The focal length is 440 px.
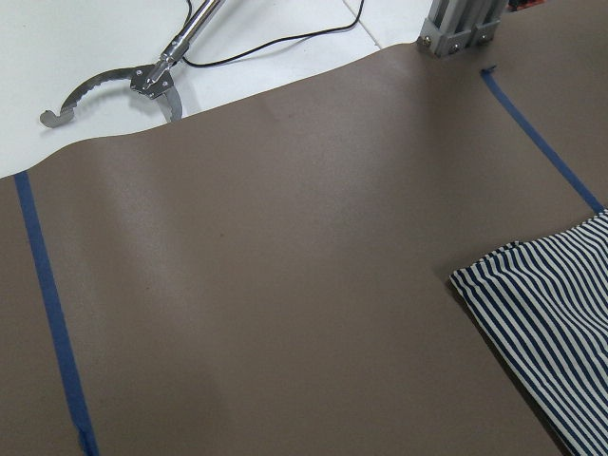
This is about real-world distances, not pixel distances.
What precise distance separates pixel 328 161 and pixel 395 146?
59 millimetres

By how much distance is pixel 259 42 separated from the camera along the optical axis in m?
0.568

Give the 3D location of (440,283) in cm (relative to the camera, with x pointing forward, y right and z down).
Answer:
(31.5, 9.7, 3.8)

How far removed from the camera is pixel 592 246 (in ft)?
1.072

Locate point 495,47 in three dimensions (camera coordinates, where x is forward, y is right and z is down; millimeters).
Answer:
(424, 184, -177)

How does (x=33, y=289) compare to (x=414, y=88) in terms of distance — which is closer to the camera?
(x=33, y=289)

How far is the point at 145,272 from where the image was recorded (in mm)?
308

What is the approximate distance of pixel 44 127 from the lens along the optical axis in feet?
1.604

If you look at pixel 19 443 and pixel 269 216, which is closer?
pixel 19 443

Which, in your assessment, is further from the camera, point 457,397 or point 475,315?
point 475,315

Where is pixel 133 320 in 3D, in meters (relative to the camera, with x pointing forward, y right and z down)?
(0.292, -0.113, 0.060)

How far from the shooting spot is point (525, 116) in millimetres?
388

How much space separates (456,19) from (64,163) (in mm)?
345

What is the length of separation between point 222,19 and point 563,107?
423mm

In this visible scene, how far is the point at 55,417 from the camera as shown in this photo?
264 mm

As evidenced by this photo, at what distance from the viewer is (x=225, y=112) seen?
0.376 meters

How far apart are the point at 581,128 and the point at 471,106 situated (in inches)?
3.81

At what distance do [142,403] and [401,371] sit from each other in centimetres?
16.3

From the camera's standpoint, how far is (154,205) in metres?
0.332

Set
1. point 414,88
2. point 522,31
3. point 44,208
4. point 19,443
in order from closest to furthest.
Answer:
point 19,443, point 44,208, point 414,88, point 522,31

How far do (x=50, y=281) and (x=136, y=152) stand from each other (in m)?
0.117

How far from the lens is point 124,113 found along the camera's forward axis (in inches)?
19.81

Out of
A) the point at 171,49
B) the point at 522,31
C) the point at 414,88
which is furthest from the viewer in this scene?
the point at 171,49
